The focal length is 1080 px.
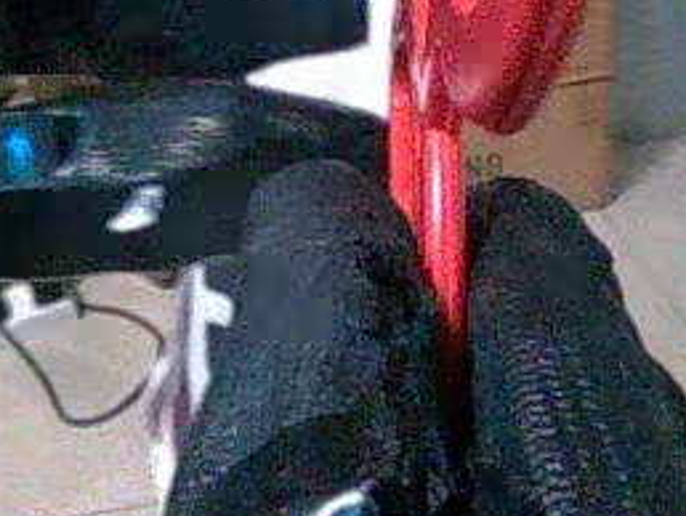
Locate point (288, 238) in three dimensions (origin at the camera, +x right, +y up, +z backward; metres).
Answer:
(-0.004, 0.002, -0.076)

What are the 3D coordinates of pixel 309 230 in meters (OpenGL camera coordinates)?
(-0.003, 0.002, -0.077)

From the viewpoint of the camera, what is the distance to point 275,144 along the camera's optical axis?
143mm

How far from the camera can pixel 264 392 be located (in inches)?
2.59

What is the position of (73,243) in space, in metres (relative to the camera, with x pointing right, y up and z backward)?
(-0.036, 0.002, -0.141)

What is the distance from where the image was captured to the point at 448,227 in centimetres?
8.0

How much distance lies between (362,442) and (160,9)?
5.49 inches

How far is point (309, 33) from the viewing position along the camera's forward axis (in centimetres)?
19.1

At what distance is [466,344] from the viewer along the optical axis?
75 mm

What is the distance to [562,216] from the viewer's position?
0.085 m

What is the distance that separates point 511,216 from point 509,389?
1.8 centimetres

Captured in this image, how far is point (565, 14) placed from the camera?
0.203 ft

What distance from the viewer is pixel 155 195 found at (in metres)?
0.138

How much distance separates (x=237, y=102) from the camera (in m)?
0.139
